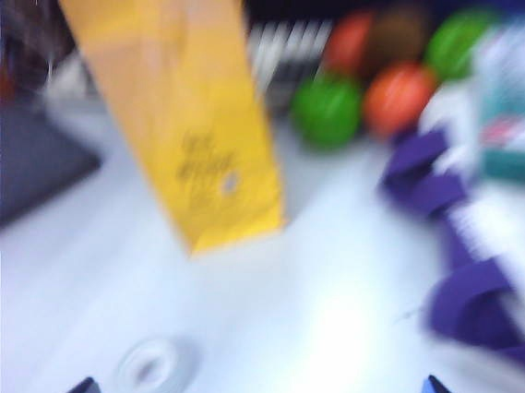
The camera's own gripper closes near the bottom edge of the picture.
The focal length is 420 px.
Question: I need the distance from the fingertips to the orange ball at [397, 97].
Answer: 38.8 cm, roughly.

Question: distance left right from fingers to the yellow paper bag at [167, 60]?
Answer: That's 7.9 cm to the left.

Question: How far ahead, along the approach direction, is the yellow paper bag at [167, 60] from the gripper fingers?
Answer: Looks like 21.4 cm.

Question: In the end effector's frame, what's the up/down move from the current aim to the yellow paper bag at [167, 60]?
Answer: 2.9 cm up.

